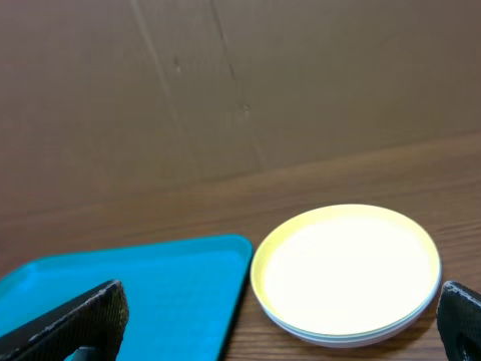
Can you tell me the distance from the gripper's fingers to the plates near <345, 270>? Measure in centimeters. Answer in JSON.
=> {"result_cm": 25.9}
